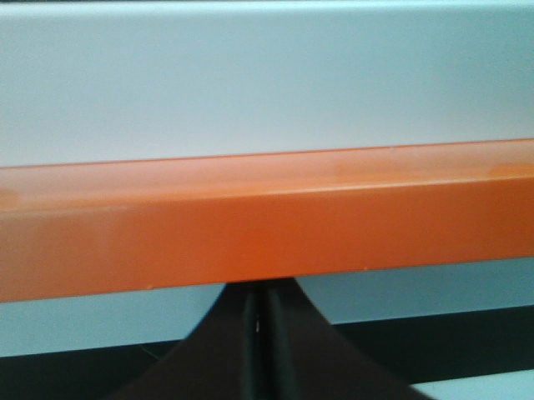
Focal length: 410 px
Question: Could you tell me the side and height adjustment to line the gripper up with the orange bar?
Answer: The offset is 0.1 centimeters to the right and 3.1 centimeters up.

